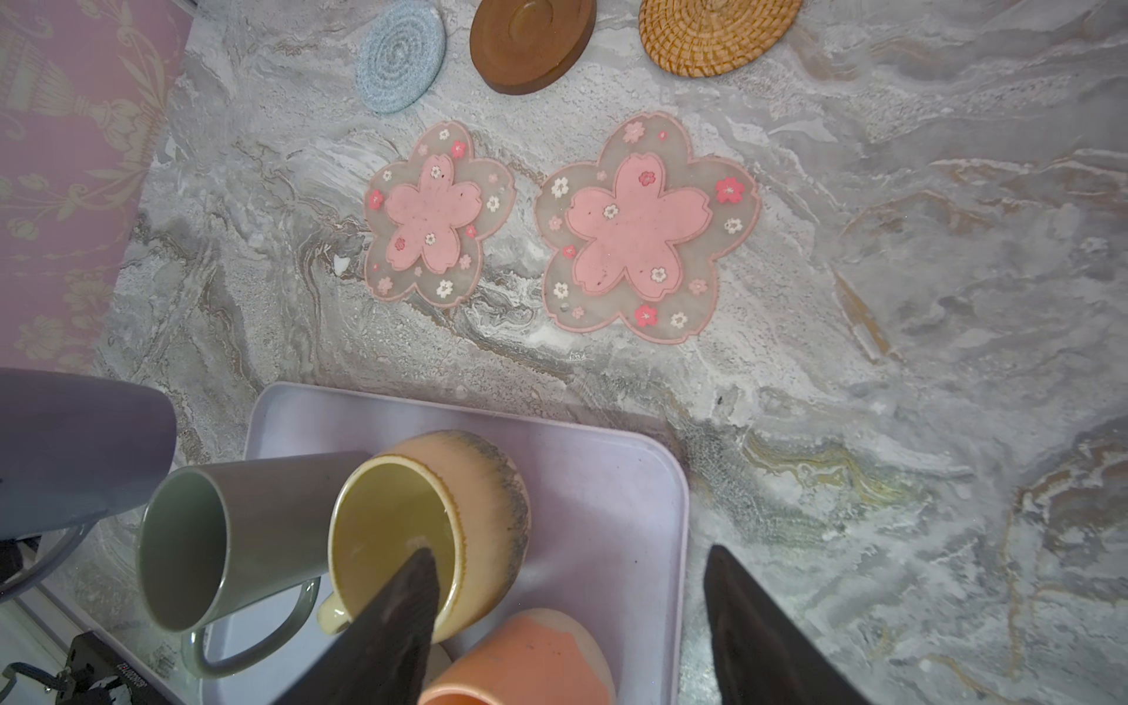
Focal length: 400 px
Side to side, the width of the pink flower coaster @ (640, 216) is about 0.140 m.
The pink flower coaster @ (640, 216) and the blue coaster @ (405, 45) sit about 0.288 m from each other.
